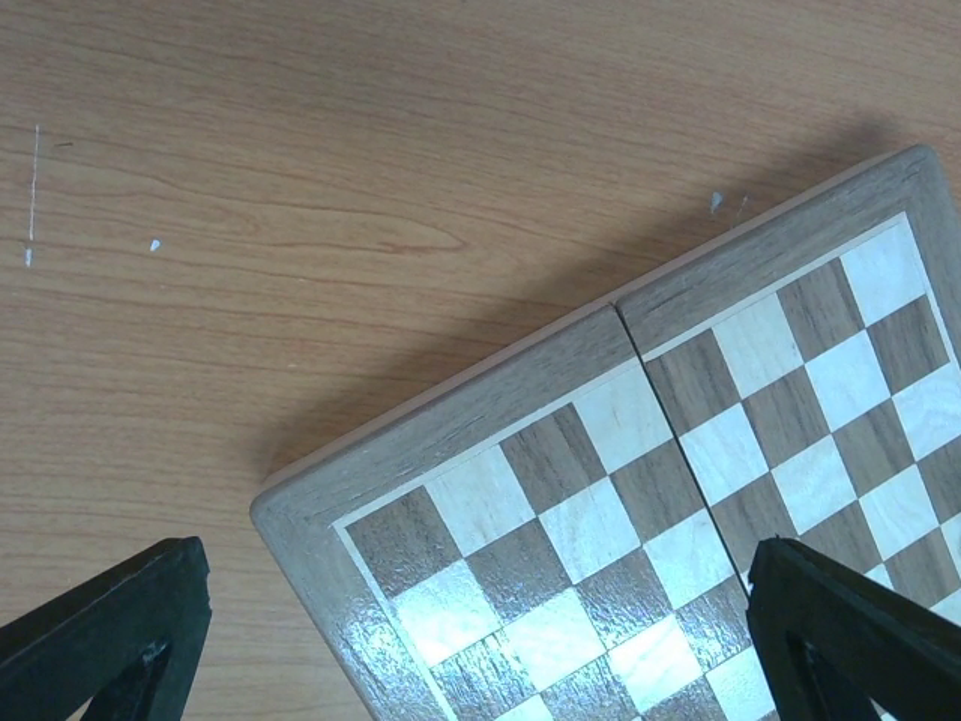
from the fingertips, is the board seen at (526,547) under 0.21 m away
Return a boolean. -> true
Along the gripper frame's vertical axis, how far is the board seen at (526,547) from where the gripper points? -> 0.075 m down
